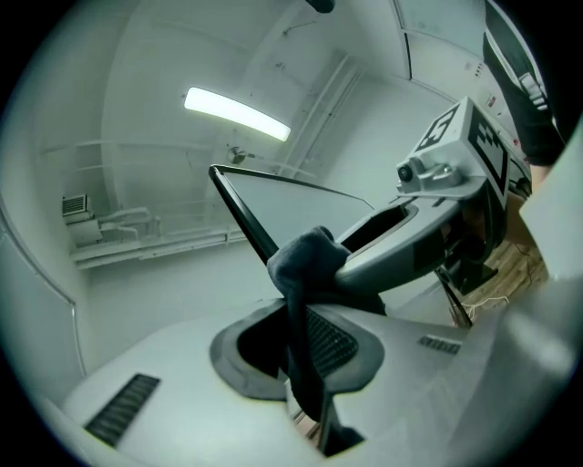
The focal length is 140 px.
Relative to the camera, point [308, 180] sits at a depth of 2837mm.
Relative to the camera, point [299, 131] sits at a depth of 2141mm.
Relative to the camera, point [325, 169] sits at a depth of 2592mm.
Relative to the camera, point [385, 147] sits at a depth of 1846mm.
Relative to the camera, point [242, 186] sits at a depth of 195mm.
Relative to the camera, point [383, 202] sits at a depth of 2081mm.
